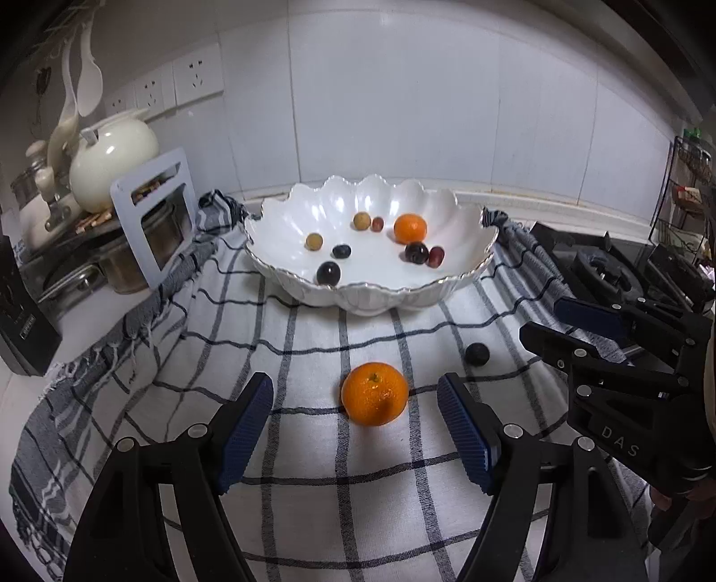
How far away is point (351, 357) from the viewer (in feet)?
0.786

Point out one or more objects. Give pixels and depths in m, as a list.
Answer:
- checked cloth (313, 475): 0.162 m

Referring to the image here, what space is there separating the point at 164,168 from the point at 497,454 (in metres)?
0.448

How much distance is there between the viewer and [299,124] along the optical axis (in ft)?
1.174

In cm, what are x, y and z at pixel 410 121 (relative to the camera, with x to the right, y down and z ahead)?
(8.9, -29.1, 36.2)

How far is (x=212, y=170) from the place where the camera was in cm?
39.0

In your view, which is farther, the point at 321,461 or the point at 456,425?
the point at 321,461

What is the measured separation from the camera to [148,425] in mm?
176

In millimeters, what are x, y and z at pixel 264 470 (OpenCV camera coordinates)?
(-64, 118, 163)

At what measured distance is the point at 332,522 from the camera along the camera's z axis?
0.136 meters

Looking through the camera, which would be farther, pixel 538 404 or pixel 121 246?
pixel 121 246

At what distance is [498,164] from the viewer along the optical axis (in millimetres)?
408

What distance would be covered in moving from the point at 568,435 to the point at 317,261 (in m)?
0.333

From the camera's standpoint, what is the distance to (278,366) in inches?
9.14

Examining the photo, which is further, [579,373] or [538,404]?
[538,404]

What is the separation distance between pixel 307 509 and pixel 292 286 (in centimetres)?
17.2

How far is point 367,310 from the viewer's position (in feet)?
0.763

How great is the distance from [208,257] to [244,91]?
26.9cm
